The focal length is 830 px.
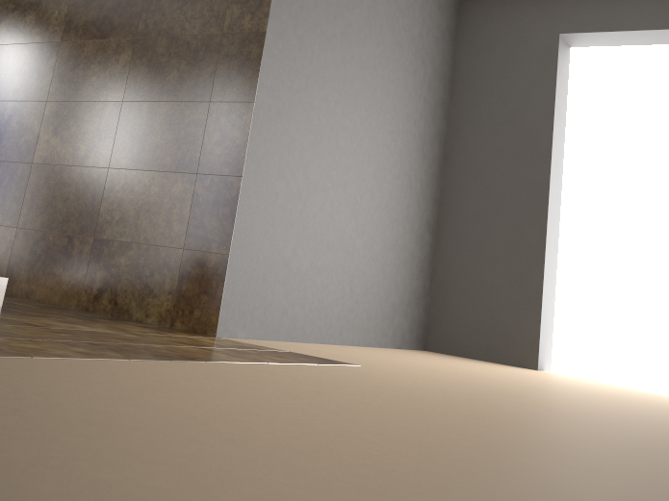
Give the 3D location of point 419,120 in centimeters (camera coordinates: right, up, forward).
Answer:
(56, 85, 549)

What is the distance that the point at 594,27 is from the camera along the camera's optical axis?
18.0 feet

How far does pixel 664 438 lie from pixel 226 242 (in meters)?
2.01

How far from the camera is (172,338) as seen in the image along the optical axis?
132 inches

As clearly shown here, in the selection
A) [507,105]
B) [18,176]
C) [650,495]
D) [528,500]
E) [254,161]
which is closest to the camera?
[528,500]

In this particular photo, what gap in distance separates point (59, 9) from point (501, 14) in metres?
3.06

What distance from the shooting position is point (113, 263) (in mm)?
4169

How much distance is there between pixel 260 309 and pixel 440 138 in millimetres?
2294

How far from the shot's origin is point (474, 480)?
138 cm

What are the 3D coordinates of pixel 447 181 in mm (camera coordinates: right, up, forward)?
(787, 484, 5881)

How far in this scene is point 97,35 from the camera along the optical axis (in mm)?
4463

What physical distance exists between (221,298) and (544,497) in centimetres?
262

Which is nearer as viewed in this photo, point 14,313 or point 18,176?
point 14,313

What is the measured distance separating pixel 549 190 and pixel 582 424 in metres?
3.22

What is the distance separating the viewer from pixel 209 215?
3.92 meters

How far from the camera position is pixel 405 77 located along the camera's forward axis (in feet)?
17.3

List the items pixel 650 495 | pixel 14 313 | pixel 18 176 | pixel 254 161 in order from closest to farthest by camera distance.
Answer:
pixel 650 495
pixel 14 313
pixel 254 161
pixel 18 176

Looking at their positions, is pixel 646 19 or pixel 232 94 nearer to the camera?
pixel 232 94

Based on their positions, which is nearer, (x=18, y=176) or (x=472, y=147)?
(x=18, y=176)

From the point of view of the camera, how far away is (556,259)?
18.9 feet

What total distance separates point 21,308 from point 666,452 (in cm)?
265

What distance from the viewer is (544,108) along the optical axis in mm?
5598

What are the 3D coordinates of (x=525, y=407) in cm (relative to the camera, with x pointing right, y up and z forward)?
(59, -47, 277)
